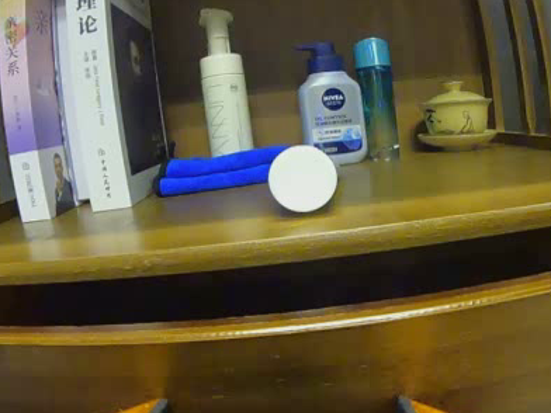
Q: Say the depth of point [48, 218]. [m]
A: 0.342 m.
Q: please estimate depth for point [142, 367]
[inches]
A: 5.3 in.
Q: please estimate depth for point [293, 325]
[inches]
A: 5.3 in.
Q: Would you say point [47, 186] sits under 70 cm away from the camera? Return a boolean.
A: True
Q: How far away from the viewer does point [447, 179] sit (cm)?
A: 31.0 cm.
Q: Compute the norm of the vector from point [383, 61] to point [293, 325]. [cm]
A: 36.9 cm.
